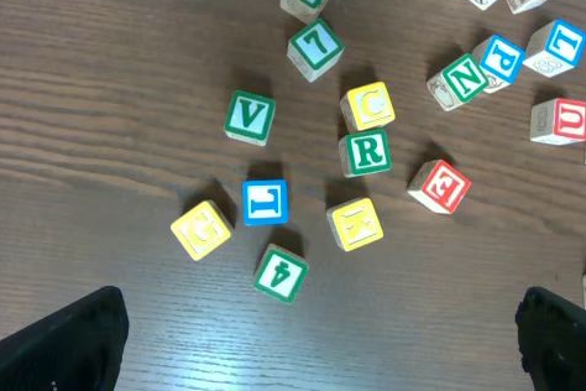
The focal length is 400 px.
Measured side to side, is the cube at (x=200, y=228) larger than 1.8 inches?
No
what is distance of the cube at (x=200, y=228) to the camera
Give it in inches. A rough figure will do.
11 inches
